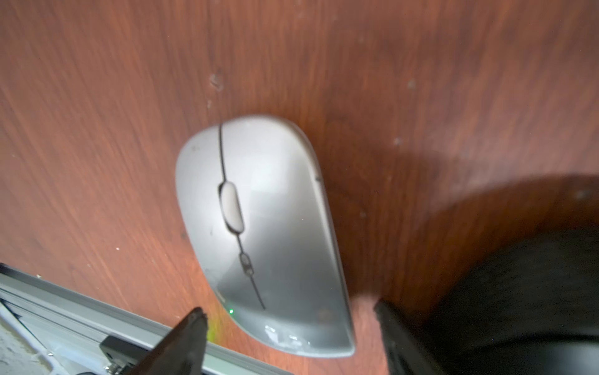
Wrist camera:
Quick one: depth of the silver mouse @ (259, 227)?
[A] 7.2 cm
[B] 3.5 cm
A
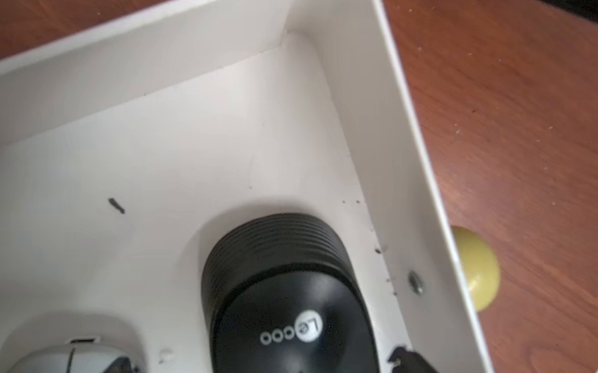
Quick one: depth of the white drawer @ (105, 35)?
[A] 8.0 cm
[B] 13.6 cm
A
